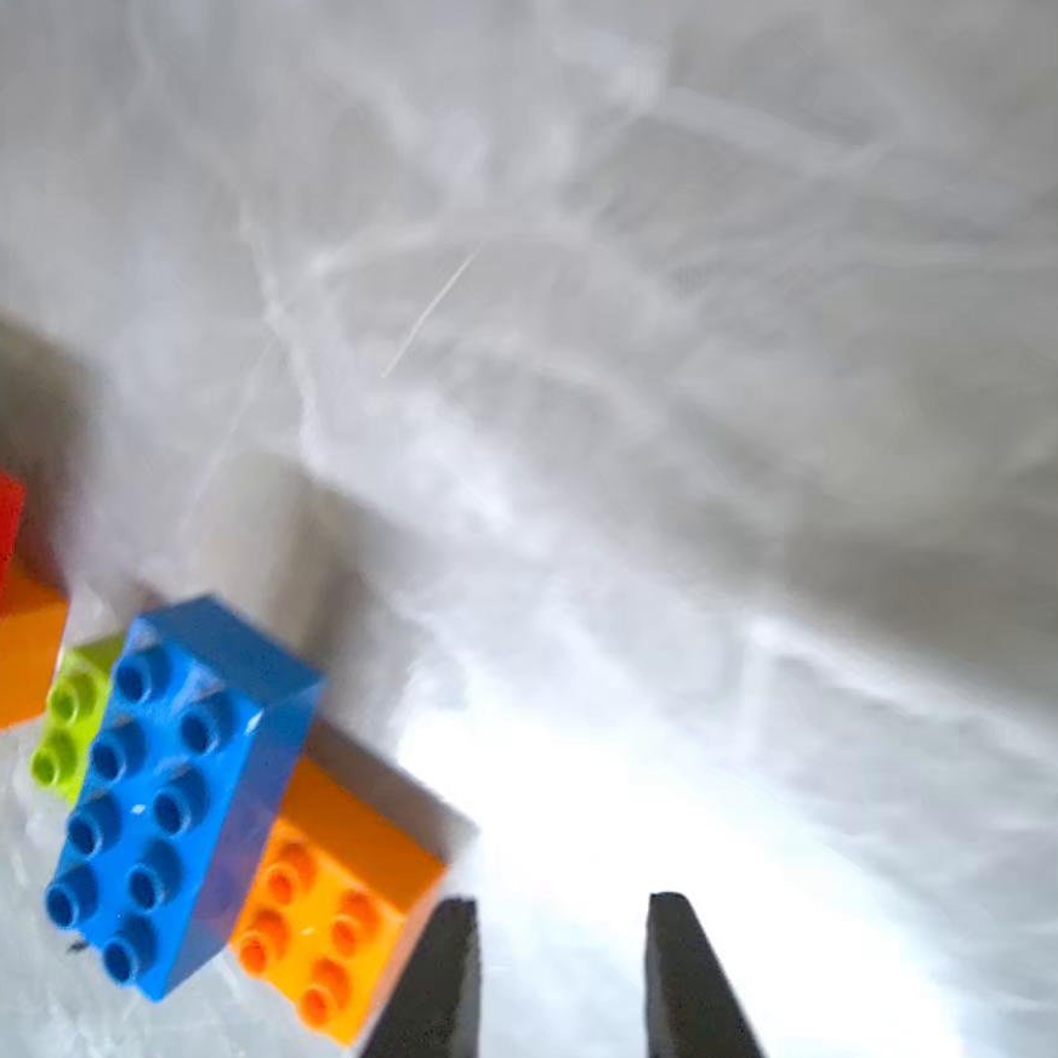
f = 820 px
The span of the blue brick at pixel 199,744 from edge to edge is 0.036 m.
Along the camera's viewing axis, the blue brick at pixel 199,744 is 0.147 m out.
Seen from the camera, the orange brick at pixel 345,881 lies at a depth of 0.162 m.
